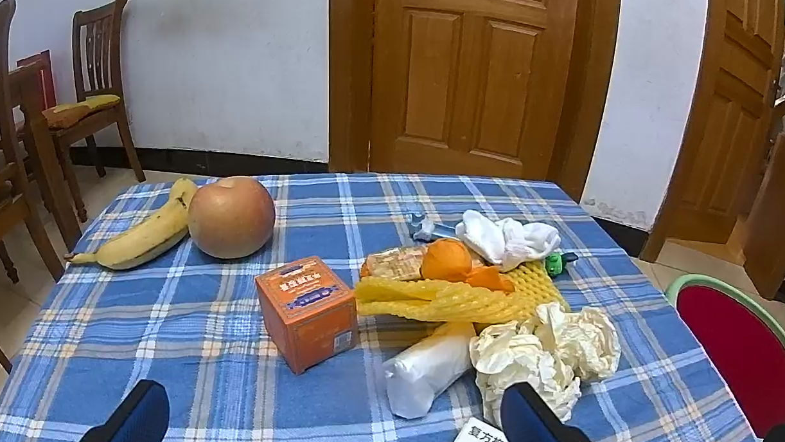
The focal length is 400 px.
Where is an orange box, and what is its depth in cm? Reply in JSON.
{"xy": [308, 307], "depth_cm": 21.5}
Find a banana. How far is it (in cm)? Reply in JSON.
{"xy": [166, 226], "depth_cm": 31.1}
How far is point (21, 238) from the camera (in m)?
1.401
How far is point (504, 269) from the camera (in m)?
0.292
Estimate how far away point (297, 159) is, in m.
1.556
